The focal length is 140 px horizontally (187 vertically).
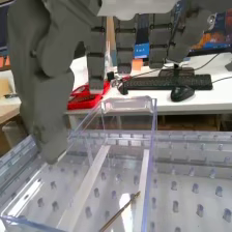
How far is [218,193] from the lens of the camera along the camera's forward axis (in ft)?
0.544

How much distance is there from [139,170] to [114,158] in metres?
0.047

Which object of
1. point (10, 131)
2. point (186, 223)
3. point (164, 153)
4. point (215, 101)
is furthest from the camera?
point (10, 131)

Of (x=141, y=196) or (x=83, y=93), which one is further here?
(x=83, y=93)

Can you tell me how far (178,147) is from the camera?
9.50 inches

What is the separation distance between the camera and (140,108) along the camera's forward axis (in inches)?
9.87

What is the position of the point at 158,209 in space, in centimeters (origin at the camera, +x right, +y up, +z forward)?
(4.6, -8.1, 16.1)

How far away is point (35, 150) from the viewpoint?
306mm

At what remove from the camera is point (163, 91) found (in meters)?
0.668

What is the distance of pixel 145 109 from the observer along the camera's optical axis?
0.812ft

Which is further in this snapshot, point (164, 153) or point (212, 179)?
point (164, 153)

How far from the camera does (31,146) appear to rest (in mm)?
310

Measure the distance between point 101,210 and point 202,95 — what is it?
1.804 ft

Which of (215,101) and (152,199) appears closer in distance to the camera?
(152,199)

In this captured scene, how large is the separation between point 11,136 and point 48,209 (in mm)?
1589

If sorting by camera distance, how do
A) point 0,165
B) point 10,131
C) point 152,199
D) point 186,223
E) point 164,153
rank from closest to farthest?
point 186,223, point 152,199, point 164,153, point 0,165, point 10,131

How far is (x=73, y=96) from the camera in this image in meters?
0.772

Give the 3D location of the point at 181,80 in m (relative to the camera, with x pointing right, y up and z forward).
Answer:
(0.323, 0.133, 0.711)

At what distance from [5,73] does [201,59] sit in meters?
1.586

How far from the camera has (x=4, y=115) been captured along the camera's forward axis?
641 millimetres

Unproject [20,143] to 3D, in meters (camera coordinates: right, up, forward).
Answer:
(-0.227, -0.049, 0.328)

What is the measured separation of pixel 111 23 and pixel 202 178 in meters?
2.608

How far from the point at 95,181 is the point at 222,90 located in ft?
1.972
